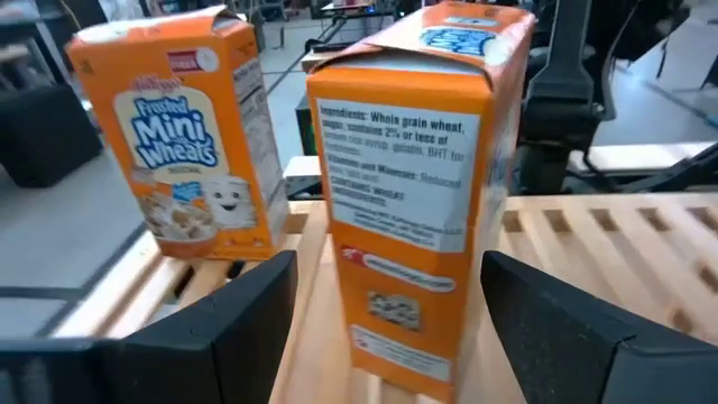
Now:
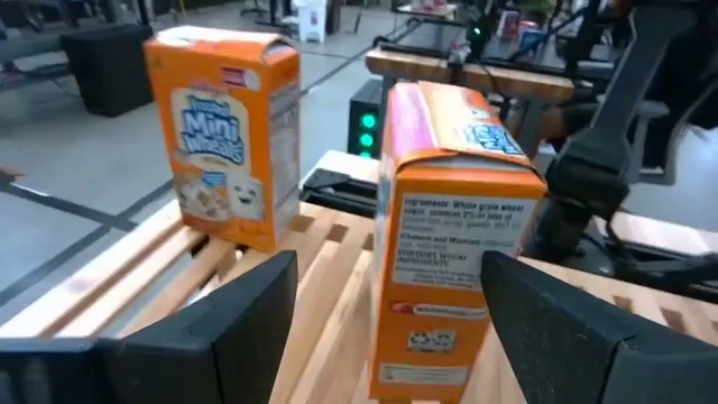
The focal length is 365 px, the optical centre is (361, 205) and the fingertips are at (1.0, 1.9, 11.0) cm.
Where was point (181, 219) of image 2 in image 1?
[159, 250]
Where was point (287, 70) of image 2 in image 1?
[244, 44]
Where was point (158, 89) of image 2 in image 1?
[95, 100]
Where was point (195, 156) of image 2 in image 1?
[159, 170]
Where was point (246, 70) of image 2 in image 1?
[197, 49]
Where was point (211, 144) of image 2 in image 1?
[174, 150]
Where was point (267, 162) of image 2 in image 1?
[245, 153]
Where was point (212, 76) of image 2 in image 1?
[158, 68]
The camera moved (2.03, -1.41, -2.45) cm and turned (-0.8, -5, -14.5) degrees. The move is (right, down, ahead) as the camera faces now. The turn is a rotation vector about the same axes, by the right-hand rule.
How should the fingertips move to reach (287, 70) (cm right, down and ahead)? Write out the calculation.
In image 1: (244, 44)
Lens distortion: small
Corrected for the turn = (244, 44) rotated by (0.8, 5, 14.5) degrees = (321, 21)
Shift in y = 21 - 70 = -49 px
Pixels from centre = 21 - 205 = -184 px
Depth = (focal length · move down - pixels from centre · move ahead) / shift = (365 · (-1.41) - (-184) · (-2.45)) / (-49) = (-514.65 - 450.8) / (-49) = -965.45 / (-49) = 19.7 cm
Right of the camera = (x - centre x) · depth / focal length = (287 - 361) · 19.7 / 365 = -4.0 cm
Down from the camera = (y - centre y) · depth / focal length = (70 - 205) · 19.7 / 365 = -7.3 cm
From the fingertips = (right, down, depth) - fingertips = (-4.0, -7.3, 19.7) - (1.0, 1.9, 11.0) = (-5.0, -9.2, 8.7) cm
Between the fingers? no
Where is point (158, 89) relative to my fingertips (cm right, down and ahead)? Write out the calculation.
In image 1: (95, 100)
Lens distortion: small
Corrected for the turn = (95, 100) rotated by (0.8, 5, 14.5) degrees = (172, 44)
Shift in y = 44 - 89 = -45 px
Pixels from centre = 44 - 205 = -161 px
Depth = (focal length · move down - pixels from centre · move ahead) / shift = (365 · (-1.41) - (-161) · (-2.45)) / (-45) = (-514.65 - 394.45) / (-45) = -909.1 / (-45) = 20.2 cm
Right of the camera ≈ -11.4 cm
Down from the camera ≈ -6.5 cm
From the fingertips = (right, down, depth) - fingertips = (-11.4, -6.5, 20.2) - (1.0, 1.9, 11.0) = (-12.4, -8.4, 9.2) cm
Between the fingers? no
